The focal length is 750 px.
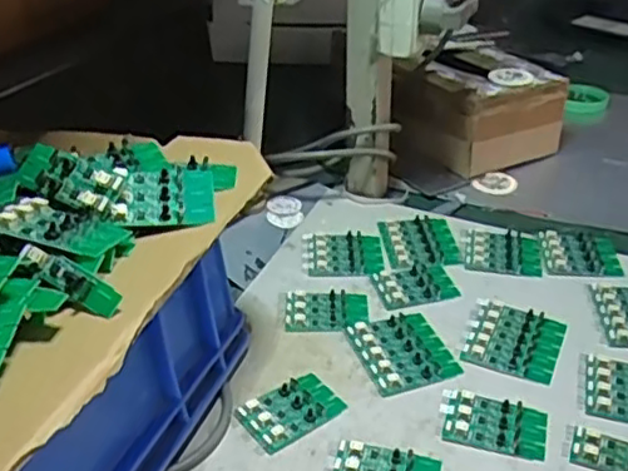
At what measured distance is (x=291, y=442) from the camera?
18.37 inches

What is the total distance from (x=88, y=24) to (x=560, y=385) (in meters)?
1.016

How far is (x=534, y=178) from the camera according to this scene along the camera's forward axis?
2.566 feet

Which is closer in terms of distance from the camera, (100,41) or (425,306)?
(425,306)

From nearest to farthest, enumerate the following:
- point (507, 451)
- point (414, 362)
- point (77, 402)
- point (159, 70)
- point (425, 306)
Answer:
1. point (77, 402)
2. point (507, 451)
3. point (414, 362)
4. point (425, 306)
5. point (159, 70)

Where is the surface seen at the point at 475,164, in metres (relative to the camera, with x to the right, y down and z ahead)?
(0.162, -0.071, 0.750)

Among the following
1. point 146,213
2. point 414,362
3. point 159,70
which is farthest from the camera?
point 159,70

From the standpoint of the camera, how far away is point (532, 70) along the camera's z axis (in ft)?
2.515

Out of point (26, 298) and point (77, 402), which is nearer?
point (77, 402)

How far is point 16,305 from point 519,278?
0.400m

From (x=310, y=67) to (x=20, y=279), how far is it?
740 millimetres

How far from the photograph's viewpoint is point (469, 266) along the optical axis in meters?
0.617

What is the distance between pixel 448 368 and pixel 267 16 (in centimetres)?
28.6

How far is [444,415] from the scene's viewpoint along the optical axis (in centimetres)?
48.1

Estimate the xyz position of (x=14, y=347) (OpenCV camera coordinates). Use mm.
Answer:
(-133, 50, 335)

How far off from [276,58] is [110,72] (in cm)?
41.7

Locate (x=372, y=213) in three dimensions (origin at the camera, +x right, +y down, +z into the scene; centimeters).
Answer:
(5.4, -2.0, 68.3)

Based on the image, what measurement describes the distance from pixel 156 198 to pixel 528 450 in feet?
0.891

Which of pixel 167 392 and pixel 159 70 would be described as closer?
pixel 167 392

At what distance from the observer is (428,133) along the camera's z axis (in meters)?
0.780

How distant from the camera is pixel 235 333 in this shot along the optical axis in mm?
524

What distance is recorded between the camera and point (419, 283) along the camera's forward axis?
0.596 m

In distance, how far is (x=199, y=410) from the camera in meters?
0.479
